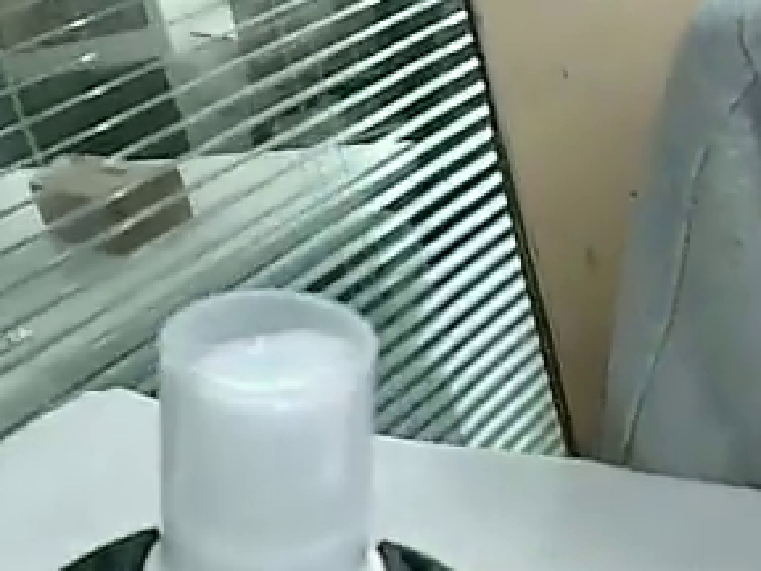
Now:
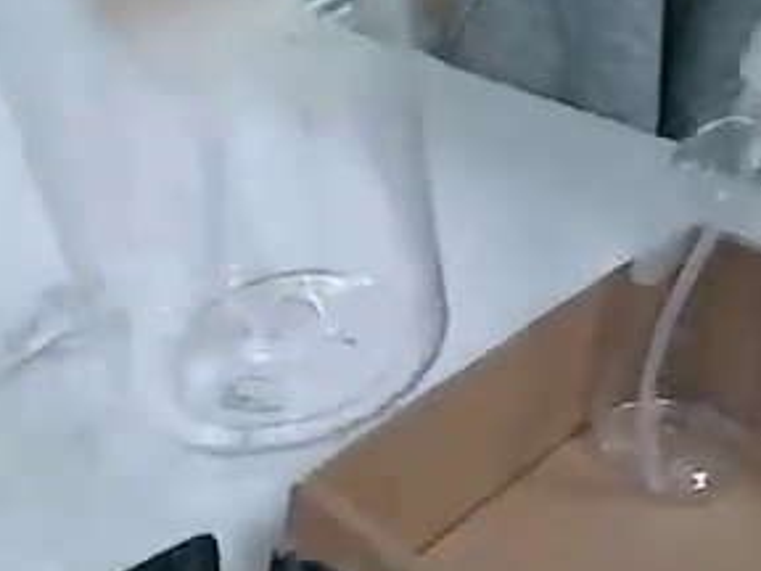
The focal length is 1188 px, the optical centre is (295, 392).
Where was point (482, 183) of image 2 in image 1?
out of view
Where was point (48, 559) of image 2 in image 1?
out of view
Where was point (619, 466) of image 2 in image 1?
out of view
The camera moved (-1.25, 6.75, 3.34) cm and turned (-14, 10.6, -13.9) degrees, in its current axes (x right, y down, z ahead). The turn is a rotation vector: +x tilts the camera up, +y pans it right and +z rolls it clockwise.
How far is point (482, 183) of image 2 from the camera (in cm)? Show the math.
Same point in image 1: out of view, so can't triangulate
Depth ≈ 42.1 cm
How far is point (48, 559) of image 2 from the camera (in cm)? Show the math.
Same point in image 1: out of view, so can't triangulate
Depth ≈ 28.6 cm
